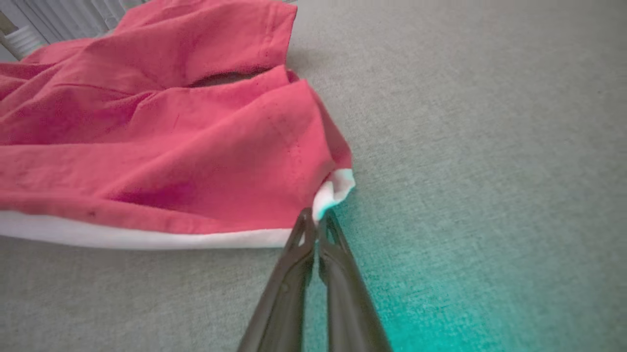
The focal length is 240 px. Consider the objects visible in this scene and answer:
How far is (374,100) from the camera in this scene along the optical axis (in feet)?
0.467

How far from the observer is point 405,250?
0.320 feet

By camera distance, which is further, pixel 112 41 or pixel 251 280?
pixel 112 41

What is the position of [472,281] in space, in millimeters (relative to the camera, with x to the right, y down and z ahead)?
(59, 32, 89)

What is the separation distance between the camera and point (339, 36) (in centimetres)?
19.5

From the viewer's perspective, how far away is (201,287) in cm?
10.2

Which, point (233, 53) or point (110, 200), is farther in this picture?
point (233, 53)

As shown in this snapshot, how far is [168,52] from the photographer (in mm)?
155

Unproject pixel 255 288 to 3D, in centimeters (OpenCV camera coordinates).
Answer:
(-2.4, 3.8, 9.9)

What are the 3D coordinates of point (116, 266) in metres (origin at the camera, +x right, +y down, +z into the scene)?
(-0.093, 0.034, 0.112)

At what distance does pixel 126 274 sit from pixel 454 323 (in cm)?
13.9

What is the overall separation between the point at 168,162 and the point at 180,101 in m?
0.065

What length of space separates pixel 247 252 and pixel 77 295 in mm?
84

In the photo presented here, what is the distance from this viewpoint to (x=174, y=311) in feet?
0.325

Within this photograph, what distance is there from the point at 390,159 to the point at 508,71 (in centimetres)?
10.0

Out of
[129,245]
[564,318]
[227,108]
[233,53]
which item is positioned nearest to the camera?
[564,318]

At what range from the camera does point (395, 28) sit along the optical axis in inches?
7.44

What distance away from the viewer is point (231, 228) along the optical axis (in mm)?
104

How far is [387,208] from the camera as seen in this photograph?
10.7 centimetres

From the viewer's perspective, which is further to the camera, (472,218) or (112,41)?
(112,41)

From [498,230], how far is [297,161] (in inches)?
3.36

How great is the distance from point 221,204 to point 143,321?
0.191ft

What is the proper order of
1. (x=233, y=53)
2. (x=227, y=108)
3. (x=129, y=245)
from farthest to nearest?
(x=233, y=53), (x=227, y=108), (x=129, y=245)
